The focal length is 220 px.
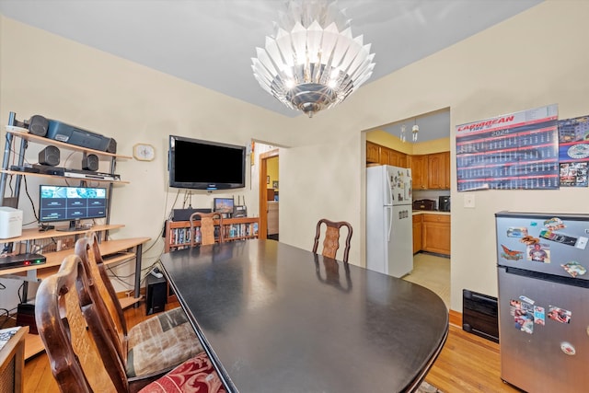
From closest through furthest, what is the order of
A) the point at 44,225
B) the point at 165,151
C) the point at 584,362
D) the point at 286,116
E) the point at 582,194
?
the point at 584,362
the point at 582,194
the point at 44,225
the point at 165,151
the point at 286,116

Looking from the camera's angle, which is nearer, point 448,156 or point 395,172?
point 395,172

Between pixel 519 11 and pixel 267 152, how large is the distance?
3.79 meters

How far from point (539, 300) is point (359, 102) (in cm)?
259

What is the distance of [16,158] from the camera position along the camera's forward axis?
198 cm

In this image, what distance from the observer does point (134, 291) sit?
2477 mm

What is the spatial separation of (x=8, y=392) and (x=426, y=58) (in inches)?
147

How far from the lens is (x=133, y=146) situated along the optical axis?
8.48 feet

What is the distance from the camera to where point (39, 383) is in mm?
1451

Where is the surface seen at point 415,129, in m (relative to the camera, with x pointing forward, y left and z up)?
(2.92, -1.58, 0.88)

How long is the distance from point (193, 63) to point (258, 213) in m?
2.24

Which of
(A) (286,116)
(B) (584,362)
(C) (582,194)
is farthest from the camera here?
(A) (286,116)

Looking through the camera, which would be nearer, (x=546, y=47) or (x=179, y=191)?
(x=546, y=47)

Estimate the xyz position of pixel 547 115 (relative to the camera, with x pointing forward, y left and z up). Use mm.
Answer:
(1718, -1941, 622)

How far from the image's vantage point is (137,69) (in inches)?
102

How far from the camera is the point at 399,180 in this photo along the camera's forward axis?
3350 millimetres

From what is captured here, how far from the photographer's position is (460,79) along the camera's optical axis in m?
2.16

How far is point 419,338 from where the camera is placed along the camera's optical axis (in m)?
0.77

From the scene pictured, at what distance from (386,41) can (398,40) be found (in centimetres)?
12

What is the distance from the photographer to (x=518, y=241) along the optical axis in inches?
56.9

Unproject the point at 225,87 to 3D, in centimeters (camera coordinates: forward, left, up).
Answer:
(308, 94, 150)

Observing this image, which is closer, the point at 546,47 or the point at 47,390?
the point at 47,390

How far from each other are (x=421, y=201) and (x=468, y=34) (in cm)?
366
